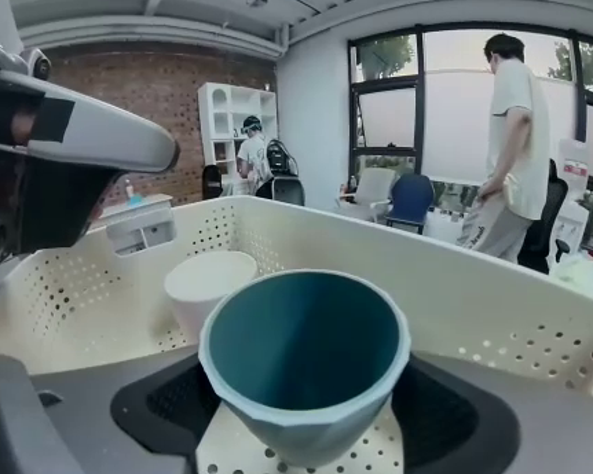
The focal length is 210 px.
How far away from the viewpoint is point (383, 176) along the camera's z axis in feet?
6.870

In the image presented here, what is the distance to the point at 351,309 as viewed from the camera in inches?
2.76

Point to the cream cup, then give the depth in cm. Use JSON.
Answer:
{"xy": [212, 286], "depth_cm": 15.7}

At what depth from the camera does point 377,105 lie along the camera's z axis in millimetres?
2269

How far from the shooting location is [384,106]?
221.4 centimetres

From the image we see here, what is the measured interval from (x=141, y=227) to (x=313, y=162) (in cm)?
289.0

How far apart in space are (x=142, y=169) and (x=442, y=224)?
2342 mm

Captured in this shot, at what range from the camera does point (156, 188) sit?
2.126 m

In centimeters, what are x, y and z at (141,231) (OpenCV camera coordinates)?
(-16.6, -0.7, 19.6)

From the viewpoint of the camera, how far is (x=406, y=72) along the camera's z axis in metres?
1.860

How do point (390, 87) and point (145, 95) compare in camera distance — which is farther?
point (390, 87)

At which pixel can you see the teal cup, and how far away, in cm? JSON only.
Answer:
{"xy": [300, 345], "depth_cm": 8.0}

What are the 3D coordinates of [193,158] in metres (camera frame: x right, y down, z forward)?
(-1.258, -0.961, 2.346)

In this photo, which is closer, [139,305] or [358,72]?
[139,305]

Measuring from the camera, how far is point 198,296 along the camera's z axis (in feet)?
0.470

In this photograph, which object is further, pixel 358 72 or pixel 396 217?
pixel 358 72

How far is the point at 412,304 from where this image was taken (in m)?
0.116

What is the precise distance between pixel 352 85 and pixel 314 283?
10.050ft

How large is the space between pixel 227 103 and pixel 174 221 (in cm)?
258.2
